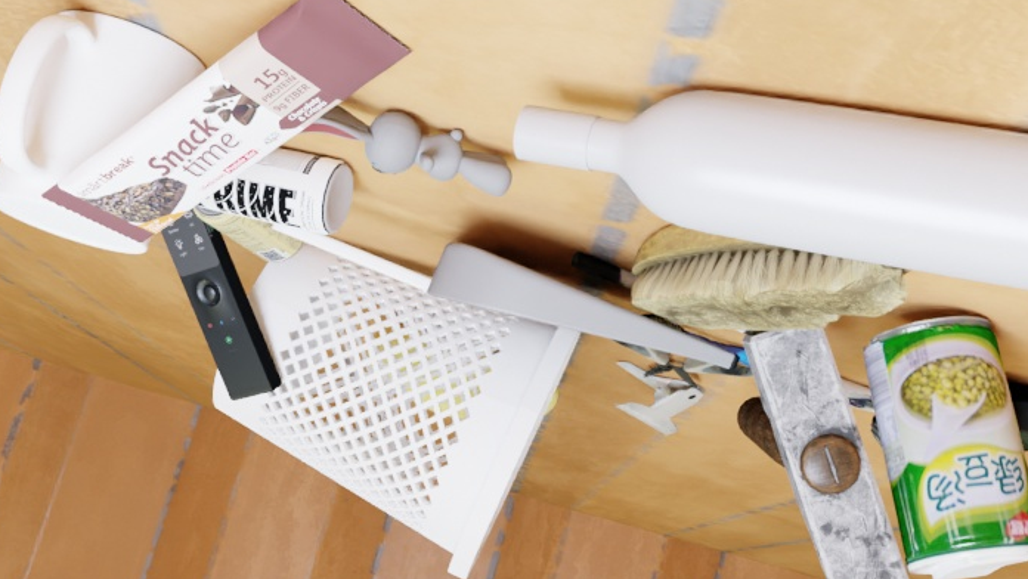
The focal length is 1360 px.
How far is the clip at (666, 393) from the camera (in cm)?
108.7
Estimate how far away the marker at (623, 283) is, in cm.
79.7
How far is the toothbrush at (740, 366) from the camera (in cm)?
88.8
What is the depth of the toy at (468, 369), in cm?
115.0
